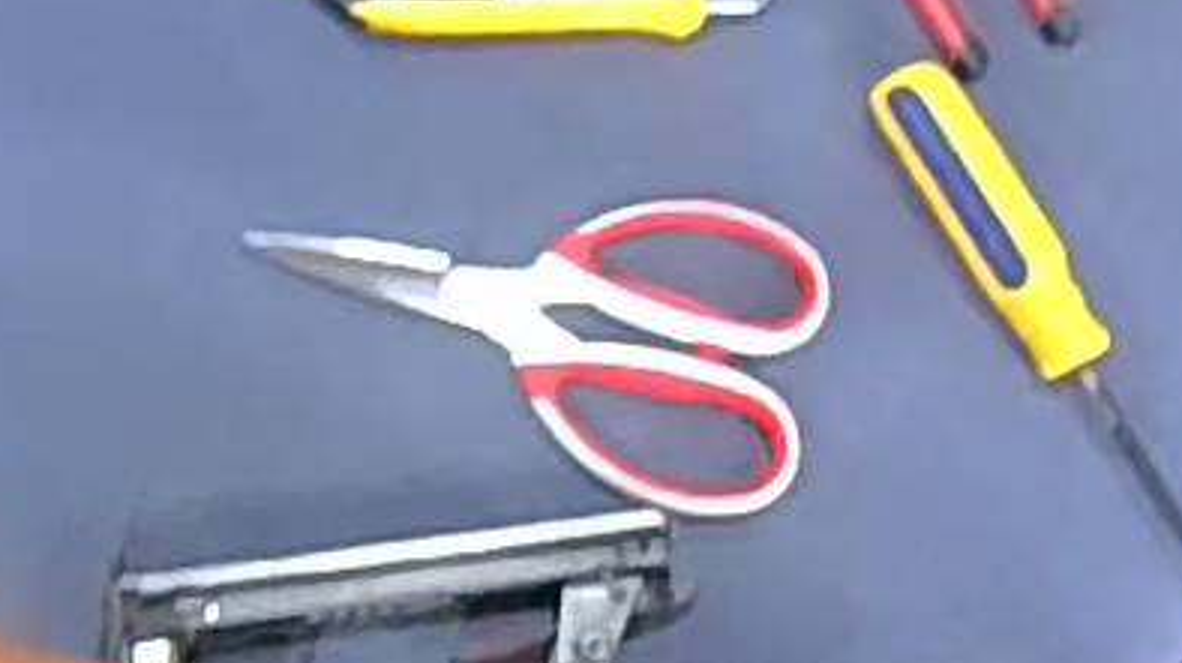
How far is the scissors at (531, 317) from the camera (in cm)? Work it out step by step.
Edge pixels: (253, 255), (820, 255)
True size across the line of sight ≈ 18.9 cm
Size in pixels = 820 - 253 = 567 px
Focal length ≈ 1970 px
Distance from the camera = focal length * true size / size in pixels = 1970 * 18.9 / 567 = 65.7 cm
